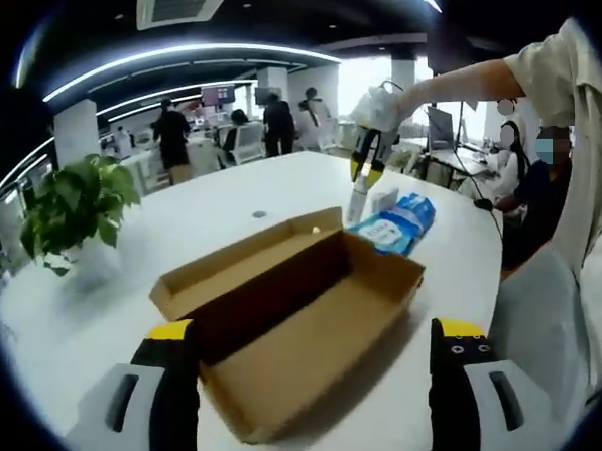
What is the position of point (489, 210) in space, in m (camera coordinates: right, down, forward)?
(0.723, -0.061, 0.581)

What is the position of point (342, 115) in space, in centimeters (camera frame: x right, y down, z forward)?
(108.1, -300.1, 515.9)

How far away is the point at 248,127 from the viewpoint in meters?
2.459

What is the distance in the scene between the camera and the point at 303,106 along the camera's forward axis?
305.9 centimetres

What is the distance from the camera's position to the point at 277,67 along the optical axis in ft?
16.737

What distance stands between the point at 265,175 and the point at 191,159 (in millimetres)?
2285

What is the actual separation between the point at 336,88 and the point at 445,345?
20.512 feet

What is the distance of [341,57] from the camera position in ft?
14.304

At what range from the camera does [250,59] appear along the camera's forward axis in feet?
13.795

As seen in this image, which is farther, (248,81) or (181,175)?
(248,81)

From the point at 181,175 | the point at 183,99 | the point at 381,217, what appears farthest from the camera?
the point at 183,99

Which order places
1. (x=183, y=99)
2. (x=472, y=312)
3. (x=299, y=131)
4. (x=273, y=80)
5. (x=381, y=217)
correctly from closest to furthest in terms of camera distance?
1. (x=472, y=312)
2. (x=381, y=217)
3. (x=299, y=131)
4. (x=183, y=99)
5. (x=273, y=80)

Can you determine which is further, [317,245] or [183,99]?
[183,99]

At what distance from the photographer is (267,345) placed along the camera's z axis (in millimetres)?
256

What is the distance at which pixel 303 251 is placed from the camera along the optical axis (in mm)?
300

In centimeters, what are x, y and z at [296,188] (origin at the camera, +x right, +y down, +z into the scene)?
(-1.5, -13.0, 74.5)

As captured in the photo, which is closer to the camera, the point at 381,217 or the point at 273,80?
the point at 381,217

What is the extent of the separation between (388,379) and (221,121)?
365.7 cm

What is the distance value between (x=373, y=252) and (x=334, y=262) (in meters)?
0.073

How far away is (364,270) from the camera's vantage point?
339mm

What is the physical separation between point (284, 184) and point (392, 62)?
524.4 centimetres

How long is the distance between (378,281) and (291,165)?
32.47 inches

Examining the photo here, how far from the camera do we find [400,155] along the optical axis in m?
2.390
